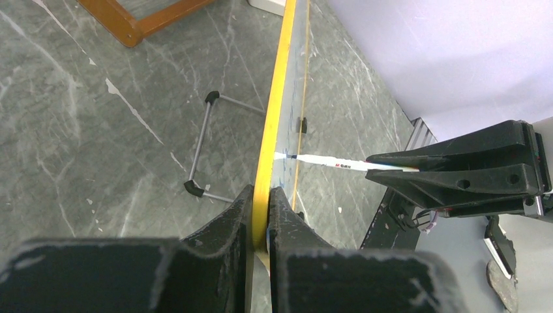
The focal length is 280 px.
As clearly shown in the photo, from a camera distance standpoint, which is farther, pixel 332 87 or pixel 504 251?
pixel 504 251

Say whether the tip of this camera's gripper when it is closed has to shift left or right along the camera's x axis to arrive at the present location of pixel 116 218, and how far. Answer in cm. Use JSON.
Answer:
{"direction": "left", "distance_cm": 15.9}

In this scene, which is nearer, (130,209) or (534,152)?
(534,152)

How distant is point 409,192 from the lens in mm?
280

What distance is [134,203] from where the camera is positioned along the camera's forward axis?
0.304 m

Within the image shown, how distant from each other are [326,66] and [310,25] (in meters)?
0.106

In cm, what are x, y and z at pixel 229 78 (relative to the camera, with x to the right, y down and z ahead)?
(-7.2, -12.4, 43.8)

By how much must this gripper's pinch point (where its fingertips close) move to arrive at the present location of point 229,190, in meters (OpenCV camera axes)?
(-0.055, 0.026, 0.227)

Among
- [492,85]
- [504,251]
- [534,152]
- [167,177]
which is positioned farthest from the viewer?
[504,251]

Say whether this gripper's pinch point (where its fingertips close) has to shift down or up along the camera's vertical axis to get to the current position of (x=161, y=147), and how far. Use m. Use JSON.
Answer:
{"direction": "up", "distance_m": 0.031}

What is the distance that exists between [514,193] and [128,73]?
16.15 inches

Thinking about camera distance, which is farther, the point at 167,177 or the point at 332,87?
the point at 332,87

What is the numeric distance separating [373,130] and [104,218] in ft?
1.806

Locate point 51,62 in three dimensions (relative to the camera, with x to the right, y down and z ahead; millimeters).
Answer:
(-242, -103, 299)

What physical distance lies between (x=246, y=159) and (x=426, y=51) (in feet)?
1.946

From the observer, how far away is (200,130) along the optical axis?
379 millimetres

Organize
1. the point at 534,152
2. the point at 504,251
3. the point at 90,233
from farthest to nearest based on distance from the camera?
the point at 504,251 > the point at 90,233 > the point at 534,152

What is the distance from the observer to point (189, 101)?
0.384 meters

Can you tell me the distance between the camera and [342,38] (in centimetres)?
70.1

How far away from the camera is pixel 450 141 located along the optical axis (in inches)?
10.01

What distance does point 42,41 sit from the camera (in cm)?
30.1

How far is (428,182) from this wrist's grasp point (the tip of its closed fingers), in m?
0.176

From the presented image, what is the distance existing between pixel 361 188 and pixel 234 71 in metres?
0.321

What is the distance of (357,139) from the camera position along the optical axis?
59.5 centimetres

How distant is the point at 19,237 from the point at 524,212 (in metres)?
0.420

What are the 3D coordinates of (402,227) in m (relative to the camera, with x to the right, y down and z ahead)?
(0.260, 0.143, 0.574)

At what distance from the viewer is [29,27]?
29.8cm
